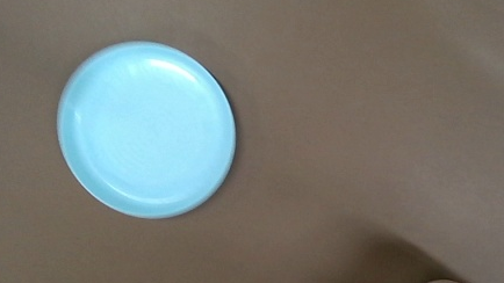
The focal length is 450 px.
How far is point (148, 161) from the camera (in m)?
0.50
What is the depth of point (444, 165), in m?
0.53
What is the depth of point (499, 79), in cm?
51.8
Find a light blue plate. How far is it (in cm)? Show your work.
Location: (145, 125)
Edges: (82, 65), (211, 194)
Size in pixels = sqrt((211 - 82)^2 + (194 - 65)^2) = 182 px
Physical size: about 19.0 cm
Depth = focal length * physical size / size in pixels = 450 * 19.0 / 182 = 47.0 cm
